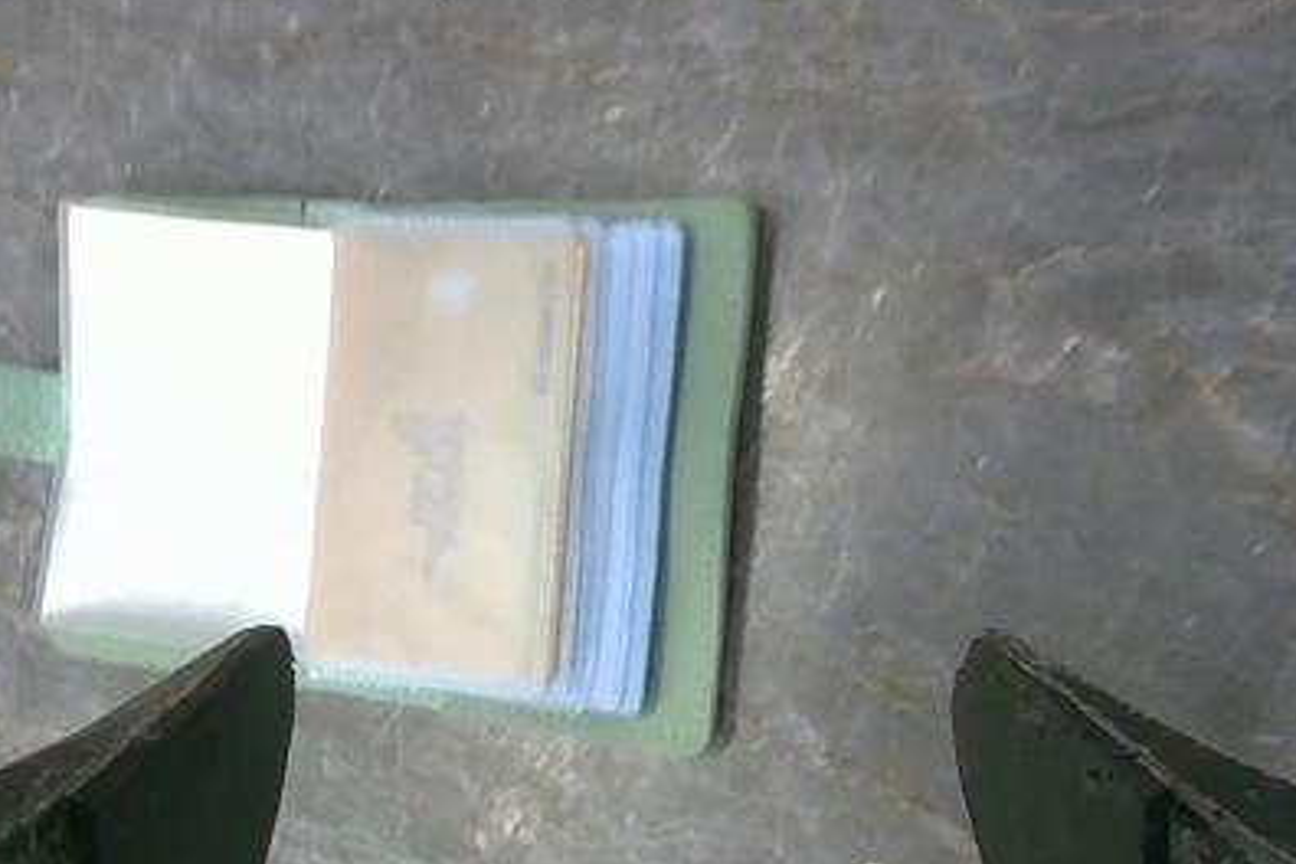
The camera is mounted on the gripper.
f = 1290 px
How much length does the tan-orange credit card at pixel x=456, y=322 have in centimeters? Reply in plain English.

The span of the tan-orange credit card at pixel x=456, y=322 along its longest direction is 8.7 centimetres.

In this picture, how far from the camera is the tan-orange credit card at pixel x=456, y=322 in centimeters? Reply in plain English.

The camera is separated from the tan-orange credit card at pixel x=456, y=322 by 25.1 centimetres.

